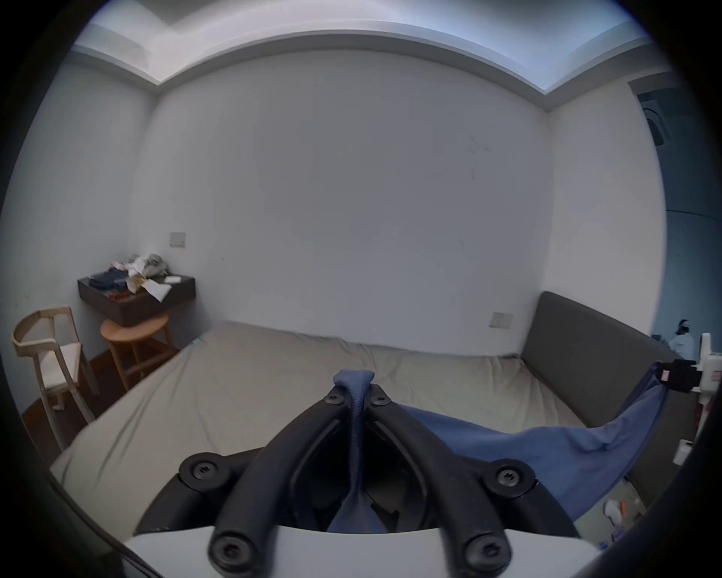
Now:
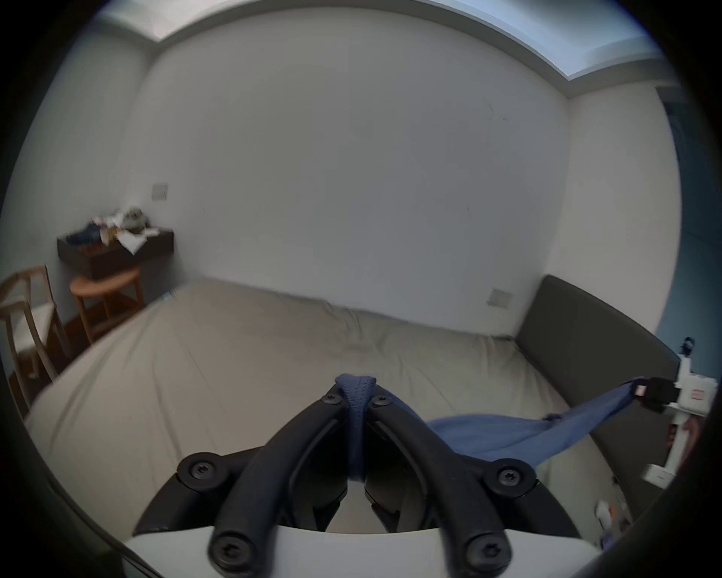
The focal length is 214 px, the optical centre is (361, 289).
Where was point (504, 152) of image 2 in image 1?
[493, 185]
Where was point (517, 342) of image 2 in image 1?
[523, 359]
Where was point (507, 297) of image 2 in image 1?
[508, 318]
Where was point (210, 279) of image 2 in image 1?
[233, 322]
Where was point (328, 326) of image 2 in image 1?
[345, 362]
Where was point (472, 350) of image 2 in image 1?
[477, 372]
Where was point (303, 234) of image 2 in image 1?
[317, 280]
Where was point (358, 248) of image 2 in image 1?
[367, 289]
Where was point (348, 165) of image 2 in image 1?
[352, 215]
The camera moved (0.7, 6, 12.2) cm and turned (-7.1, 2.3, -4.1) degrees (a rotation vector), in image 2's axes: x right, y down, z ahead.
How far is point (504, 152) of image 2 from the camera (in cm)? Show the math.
In image 1: (493, 185)
Lens distortion: too large to triangulate
Depth by eye ≈ 82.0 cm
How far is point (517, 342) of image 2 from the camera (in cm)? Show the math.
In image 1: (523, 359)
Lens distortion: too large to triangulate
Depth by eye ≈ 112.7 cm
